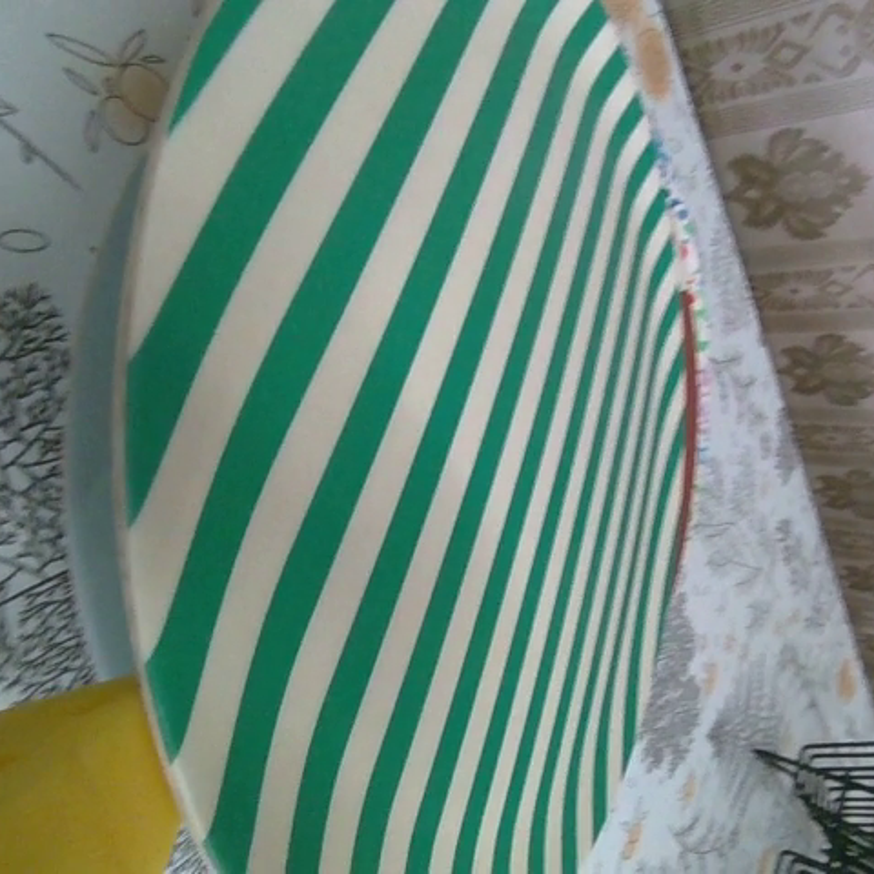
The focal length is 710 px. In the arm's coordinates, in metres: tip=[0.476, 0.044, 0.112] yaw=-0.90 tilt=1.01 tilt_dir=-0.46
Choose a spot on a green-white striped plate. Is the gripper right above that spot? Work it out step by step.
Green-white striped plate: at (401, 399)
Spot straight below the gripper: (279, 615)
Error right in the picture ≈ 0.036 m
Error up in the picture ≈ 0.039 m
Picture right, in the arm's axes = (cos(yaw), sin(yaw)) = (cos(-0.90), sin(-0.90)) = (0.622, -0.783)
Picture up, in the arm's axes = (-sin(yaw), cos(yaw)) = (0.783, 0.622)
Move = error right × picture right + error up × picture up = 0.036 × (0.622, -0.783) + 0.039 × (0.783, 0.622) = (0.053, -0.004) m
Goal = tip + move = (0.476, 0.044) + (0.053, -0.004) = (0.529, 0.040) m
Length of the move = √(0.053² + (-0.004)²) = 0.053 m
Lined up (within 0.02 m)? 0.053 ≥ 0.02, so no
